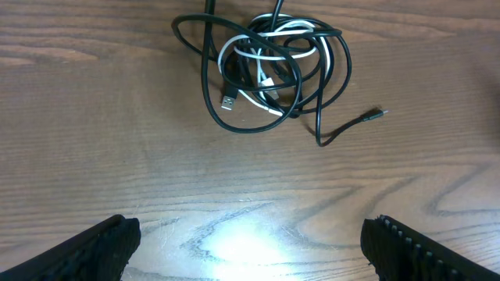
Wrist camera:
Q1. How far should the end effector advance along its axis to be level with the small plug located at (373, 113), in cm? Round it. Write numbers in words.
A1. Twenty-three centimetres.

Q2. Sideways distance, fingertips to the small plug located at (373, 113), in cm? Round it. Write numbers in words.
A2. Fifteen centimetres right.

